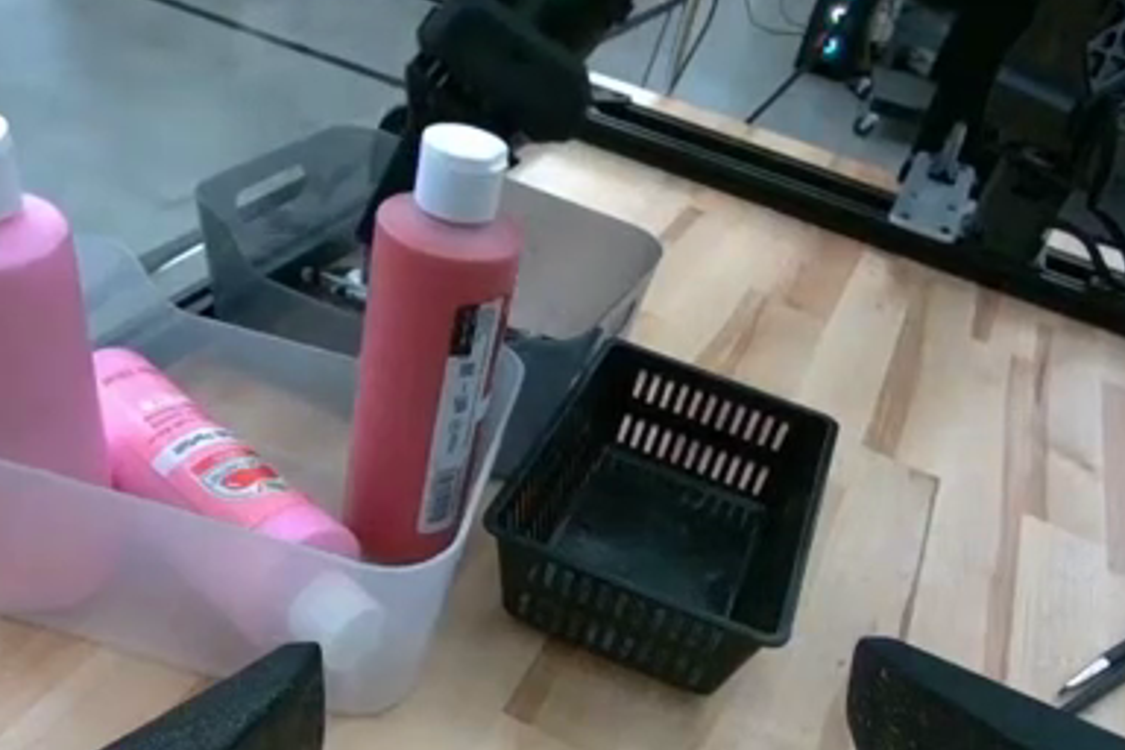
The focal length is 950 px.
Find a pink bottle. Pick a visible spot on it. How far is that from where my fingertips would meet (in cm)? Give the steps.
Where the fingertips would meet: at (591, 678), depth ≈ 11.0 cm
Pink bottle: at (446, 241), depth ≈ 29.8 cm
Forward = object depth − fingertip depth = 29.8 − 11.0 = 18.8 cm
Right of the fingertips ≈ -2.8 cm
Down from the fingertips ≈ -10.4 cm
Total distance = √(forward² + right² + down²) = √(18.8² + (-2.8)² + (-10.4)²) = 21.7 cm
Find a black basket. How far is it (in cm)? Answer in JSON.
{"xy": [654, 514], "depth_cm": 43.9}
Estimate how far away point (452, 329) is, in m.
0.31
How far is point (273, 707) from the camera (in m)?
0.09
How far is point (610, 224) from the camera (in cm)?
47.4
